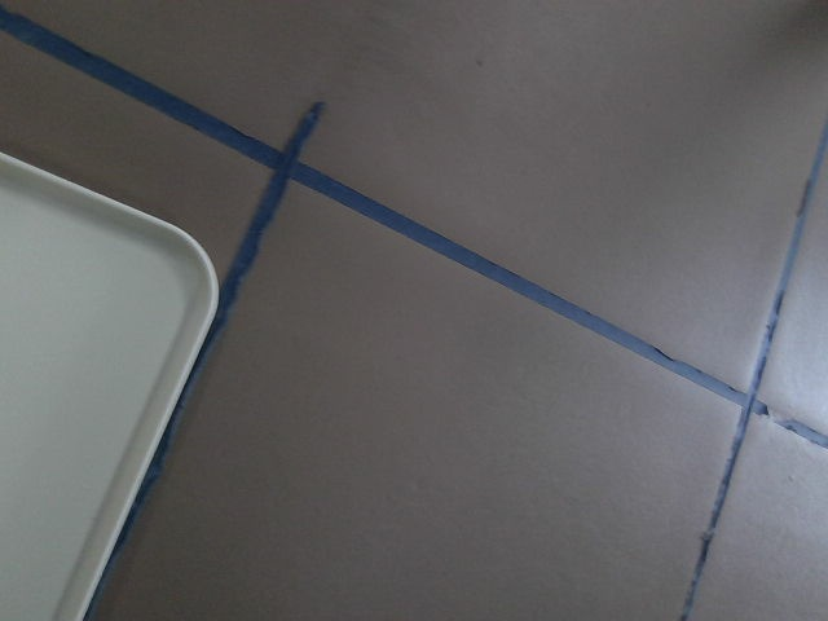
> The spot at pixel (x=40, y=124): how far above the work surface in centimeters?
0.0
